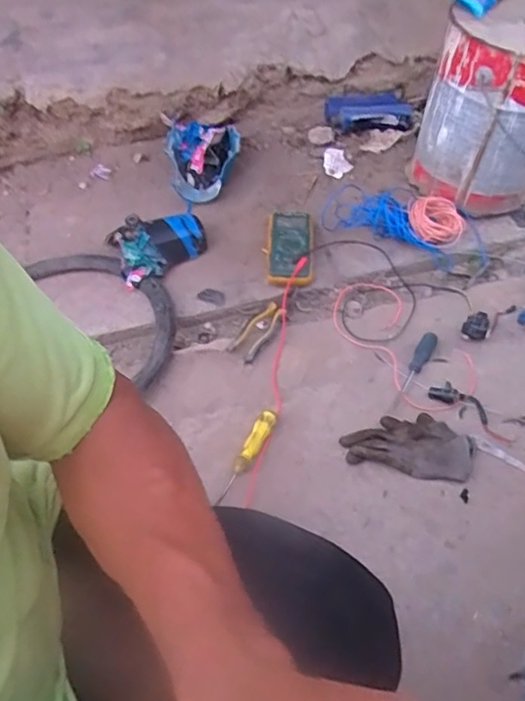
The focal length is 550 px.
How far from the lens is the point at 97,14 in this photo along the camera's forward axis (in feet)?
4.77

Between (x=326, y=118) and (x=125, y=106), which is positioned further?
(x=326, y=118)

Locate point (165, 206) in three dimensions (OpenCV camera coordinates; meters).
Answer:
(-0.248, -0.367, 1.406)

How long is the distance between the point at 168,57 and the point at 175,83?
0.06 metres

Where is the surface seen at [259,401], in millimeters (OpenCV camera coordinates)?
(-5, 90, 968)

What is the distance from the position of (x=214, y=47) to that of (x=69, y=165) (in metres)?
0.48

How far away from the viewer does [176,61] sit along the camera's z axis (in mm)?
1418

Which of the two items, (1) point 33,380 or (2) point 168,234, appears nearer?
(1) point 33,380

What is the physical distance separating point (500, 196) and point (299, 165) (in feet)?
1.62

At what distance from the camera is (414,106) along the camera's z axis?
1.54 m

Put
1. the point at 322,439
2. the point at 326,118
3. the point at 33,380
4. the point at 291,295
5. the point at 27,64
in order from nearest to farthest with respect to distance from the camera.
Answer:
the point at 33,380, the point at 322,439, the point at 291,295, the point at 27,64, the point at 326,118

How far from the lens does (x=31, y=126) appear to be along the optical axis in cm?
138.3

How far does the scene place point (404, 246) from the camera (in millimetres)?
1196

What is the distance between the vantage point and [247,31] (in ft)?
4.55

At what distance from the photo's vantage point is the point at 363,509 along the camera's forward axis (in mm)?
839

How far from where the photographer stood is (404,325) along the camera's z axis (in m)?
1.08

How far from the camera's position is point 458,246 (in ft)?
3.98

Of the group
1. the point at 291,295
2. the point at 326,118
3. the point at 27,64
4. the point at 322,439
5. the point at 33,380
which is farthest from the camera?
the point at 326,118

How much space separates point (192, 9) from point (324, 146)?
1.788 feet

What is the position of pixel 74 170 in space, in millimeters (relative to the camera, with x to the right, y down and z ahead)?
(-491, -469, 1437)

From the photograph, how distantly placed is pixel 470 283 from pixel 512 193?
0.22m

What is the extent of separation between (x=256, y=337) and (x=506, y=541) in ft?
1.85

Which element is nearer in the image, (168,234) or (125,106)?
(168,234)
